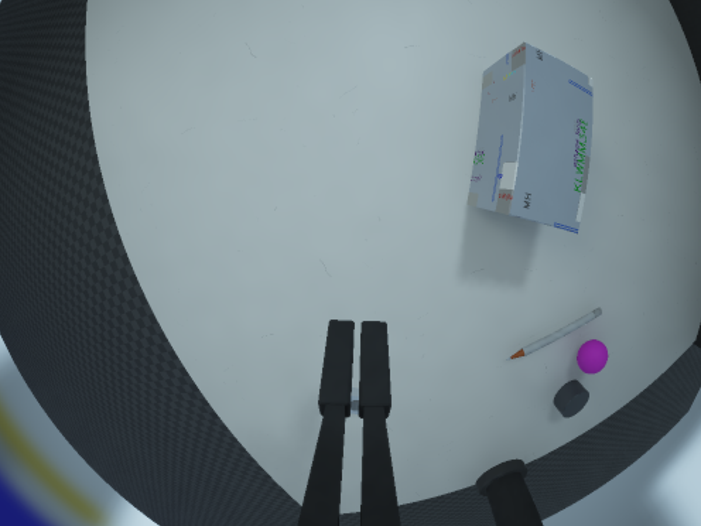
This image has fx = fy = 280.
1. Which is the far one, the box at (533, 139) or the pen at (557, 334)?
[A] the box
[B] the pen
[B] the pen
2. Give an estimate of the distance between pixel (305, 133) and pixel (488, 27).
[A] 39 centimeters
[B] 79 centimeters
[C] 20 centimeters
[C] 20 centimeters
3. Any idea how far the box at (533, 139) is from the cylinder at (571, 399)?
[A] 16 centimeters
[B] 32 centimeters
[B] 32 centimeters
4. the depth at pixel (305, 133)?
[A] 57 centimeters
[B] 12 centimeters
[C] 34 centimeters
[D] 21 centimeters
[D] 21 centimeters
5. Does pixel (488, 27) or the ball at (592, 357) sit farther from the camera?
[A] pixel (488, 27)
[B] the ball at (592, 357)
[B] the ball at (592, 357)
6. What distance is there between the pen at (557, 334) and pixel (280, 262)?
[A] 47 centimeters
[B] 12 centimeters
[C] 19 centimeters
[D] 30 centimeters
[D] 30 centimeters
7. Which one is closer up, pixel (280, 262) or pixel (646, 383)?
[A] pixel (280, 262)
[B] pixel (646, 383)
[A] pixel (280, 262)
